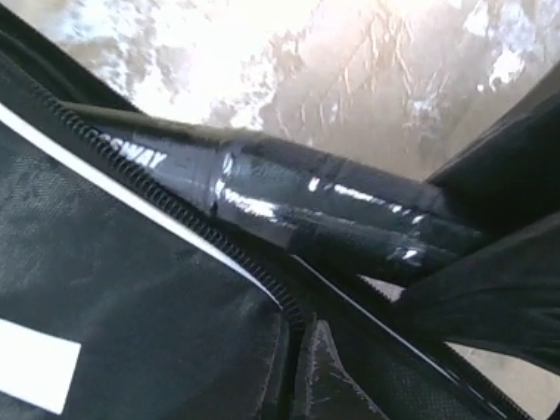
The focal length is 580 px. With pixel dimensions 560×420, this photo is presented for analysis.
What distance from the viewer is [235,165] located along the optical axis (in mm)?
127

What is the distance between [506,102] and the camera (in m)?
0.22

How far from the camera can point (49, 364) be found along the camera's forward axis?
15.6 centimetres

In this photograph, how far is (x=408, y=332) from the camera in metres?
0.14

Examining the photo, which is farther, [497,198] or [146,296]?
[146,296]

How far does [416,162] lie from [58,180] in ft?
0.44

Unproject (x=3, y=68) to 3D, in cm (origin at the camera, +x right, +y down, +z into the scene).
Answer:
(-6.1, -3.1, 13.4)

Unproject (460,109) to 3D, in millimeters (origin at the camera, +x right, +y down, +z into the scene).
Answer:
(71, -39, 222)

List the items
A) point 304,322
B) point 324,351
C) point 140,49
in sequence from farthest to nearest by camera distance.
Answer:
point 140,49 > point 304,322 > point 324,351

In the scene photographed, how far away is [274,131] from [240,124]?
13mm

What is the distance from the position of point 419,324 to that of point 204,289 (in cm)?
5.5

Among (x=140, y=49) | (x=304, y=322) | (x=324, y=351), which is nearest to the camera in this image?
(x=324, y=351)

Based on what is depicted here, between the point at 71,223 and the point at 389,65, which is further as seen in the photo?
the point at 389,65

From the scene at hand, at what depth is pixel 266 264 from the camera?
143mm

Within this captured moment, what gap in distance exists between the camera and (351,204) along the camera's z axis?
0.411 ft

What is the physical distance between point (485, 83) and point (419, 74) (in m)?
0.03

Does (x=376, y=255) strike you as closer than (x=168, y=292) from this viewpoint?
Yes

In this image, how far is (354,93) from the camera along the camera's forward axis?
22.0cm

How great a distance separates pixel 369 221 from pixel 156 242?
0.179ft

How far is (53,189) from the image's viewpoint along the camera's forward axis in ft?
0.47

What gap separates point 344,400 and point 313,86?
151mm

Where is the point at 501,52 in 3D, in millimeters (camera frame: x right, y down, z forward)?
(87, -62, 221)

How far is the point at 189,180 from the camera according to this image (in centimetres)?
13.0
